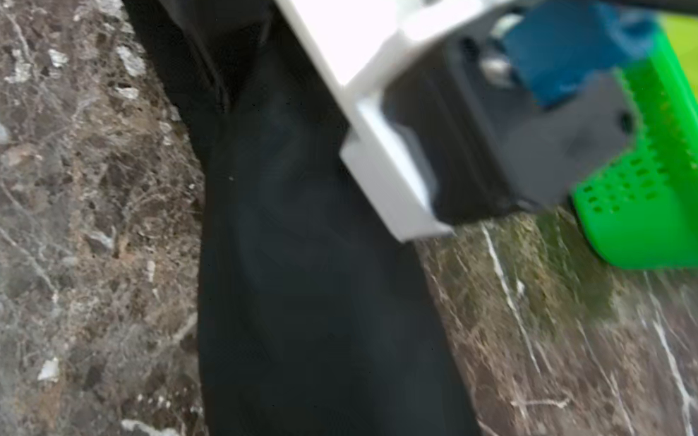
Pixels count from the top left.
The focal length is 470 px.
the spot at (147,236) compared to the spot at (682,65), nearer:
the spot at (147,236)
spatial distance the spot at (470,32) to the spot at (147,236):
15 centimeters
viewer distance to the spot at (564,355):
32 centimeters
the spot at (535,352) range from camera:
30 centimeters
point-to-point distance the spot at (682,65)–the spot at (56,428):
37 centimeters
the spot at (337,252) camera distance:
13 centimeters
